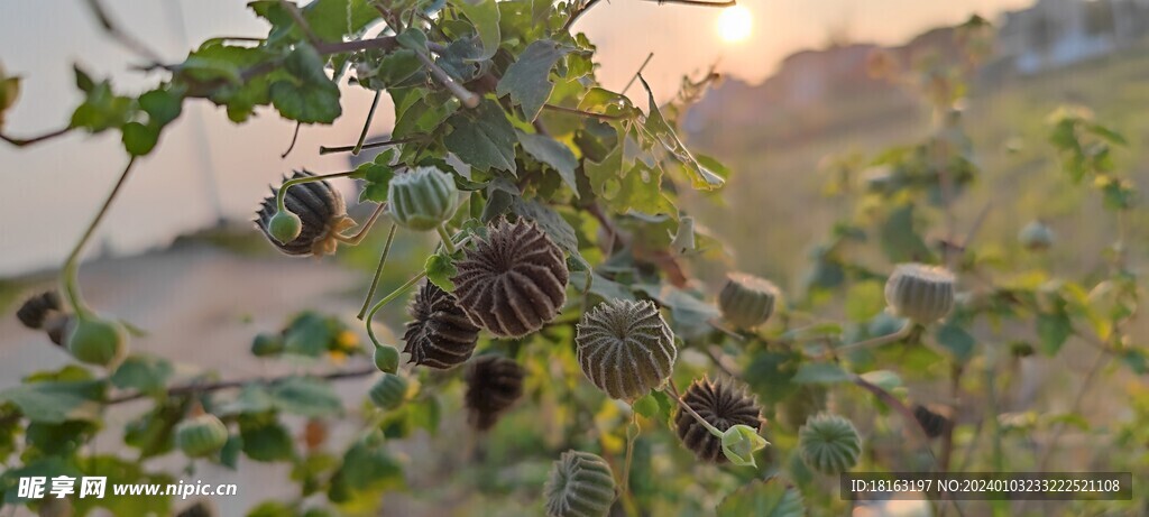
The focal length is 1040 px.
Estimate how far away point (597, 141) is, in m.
0.277
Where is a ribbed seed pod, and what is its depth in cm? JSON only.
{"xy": [513, 280], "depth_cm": 20.3}
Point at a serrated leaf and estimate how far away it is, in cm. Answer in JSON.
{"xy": [532, 76], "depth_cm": 21.2}
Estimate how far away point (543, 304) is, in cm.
20.6
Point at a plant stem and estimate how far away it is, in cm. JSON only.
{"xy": [80, 248], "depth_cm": 17.6}
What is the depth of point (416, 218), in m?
0.191
